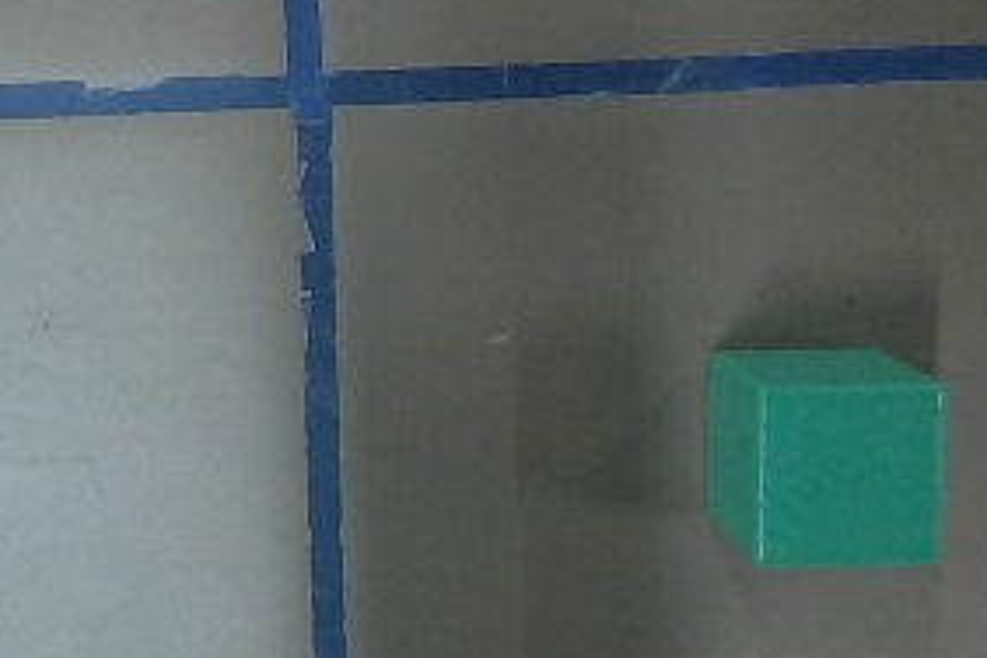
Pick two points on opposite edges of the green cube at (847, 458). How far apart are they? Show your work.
Physical size ~ 6.3 cm
Opposite edges: (708, 458), (943, 458)
Apparent size = 943 - 708 = 235 px
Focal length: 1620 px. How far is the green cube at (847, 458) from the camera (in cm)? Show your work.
Distance = focal length * physical size / apparent size = 1620 * 6.3 / 235 = 43.4 cm
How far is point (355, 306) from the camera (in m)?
0.468
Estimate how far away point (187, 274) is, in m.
0.466
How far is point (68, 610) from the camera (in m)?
0.482
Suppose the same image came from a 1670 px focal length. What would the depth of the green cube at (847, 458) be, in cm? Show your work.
Distance = focal length * physical size / apparent size = 1670 * 6.3 / 235 = 44.8 cm
